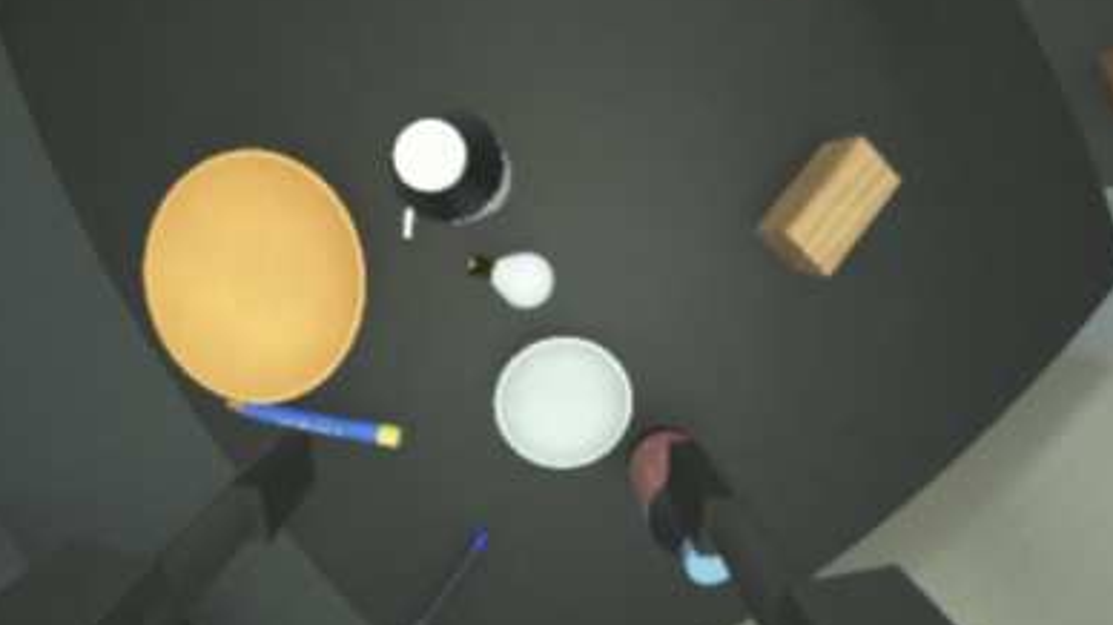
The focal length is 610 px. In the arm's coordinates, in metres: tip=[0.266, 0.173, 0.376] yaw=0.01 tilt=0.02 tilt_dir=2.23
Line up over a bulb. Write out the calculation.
Bulb: at (514, 276)
Spot straight below the gripper: (517, 309)
Offset right in the picture ≈ -0.001 m
Offset up in the picture ≈ 0.026 m
Picture right, in the arm's axes = (cos(yaw), sin(yaw)) = (cos(0.01), sin(0.01)) = (1.000, 0.010)
Picture up, in the arm's axes = (-sin(yaw), cos(yaw)) = (-0.010, 1.000)
Move = offset right × picture right + offset up × picture up = -0.001 × (1.000, 0.010) + 0.026 × (-0.010, 1.000) = (-0.001, 0.026) m
Target = tip + move = (0.266, 0.173) + (-0.001, 0.026) = (0.265, 0.199) m
Distance to move = √((-0.001)² + 0.026²) = 0.026 m
Lined up before moving (within 0.02 m)? 0.026 ≥ 0.02, so no
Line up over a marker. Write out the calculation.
Marker: at (319, 422)
Spot straight below the gripper: (517, 309)
Offset right in the picture ≈ -0.145 m
Offset up in the picture ≈ -0.086 m
Picture right, in the arm's axes = (cos(yaw), sin(yaw)) = (cos(0.01), sin(0.01)) = (1.000, 0.010)
Picture up, in the arm's axes = (-sin(yaw), cos(yaw)) = (-0.010, 1.000)
Move = offset right × picture right + offset up × picture up = -0.145 × (1.000, 0.010) + (-0.086) × (-0.010, 1.000) = (-0.144, -0.087) m
Target = tip + move = (0.266, 0.173) + (-0.144, -0.087) = (0.122, 0.086) m
Distance to move = √((-0.144)² + (-0.087)²) = 0.168 m
Lined up before moving (within 0.02 m)? 0.168 ≥ 0.02, so no
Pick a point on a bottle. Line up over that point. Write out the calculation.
Bottle: at (443, 164)
Spot straight below the gripper: (517, 309)
Offset right in the picture ≈ -0.028 m
Offset up in the picture ≈ 0.086 m
Picture right, in the arm's axes = (cos(yaw), sin(yaw)) = (cos(0.01), sin(0.01)) = (1.000, 0.010)
Picture up, in the arm's axes = (-sin(yaw), cos(yaw)) = (-0.010, 1.000)
Move = offset right × picture right + offset up × picture up = -0.028 × (1.000, 0.010) + 0.086 × (-0.010, 1.000) = (-0.029, 0.086) m
Target = tip + move = (0.266, 0.173) + (-0.029, 0.086) = (0.237, 0.259) m
Distance to move = √((-0.029)² + 0.086²) = 0.091 m
Lined up before moving (within 0.02 m)? 0.091 ≥ 0.02, so no
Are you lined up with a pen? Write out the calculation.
Pen: at (446, 592)
Spot straight below the gripper: (517, 309)
Offset right in the picture ≈ -0.056 m
Offset up in the picture ≈ -0.229 m
Picture right, in the arm's axes = (cos(yaw), sin(yaw)) = (cos(0.01), sin(0.01)) = (1.000, 0.010)
Picture up, in the arm's axes = (-sin(yaw), cos(yaw)) = (-0.010, 1.000)
Move = offset right × picture right + offset up × picture up = -0.056 × (1.000, 0.010) + (-0.229) × (-0.010, 1.000) = (-0.054, -0.230) m
Target = tip + move = (0.266, 0.173) + (-0.054, -0.230) = (0.212, -0.057) m
Distance to move = √((-0.054)² + (-0.230)²) = 0.236 m
Lined up (within 0.02 m)? 0.236 ≥ 0.02, so no
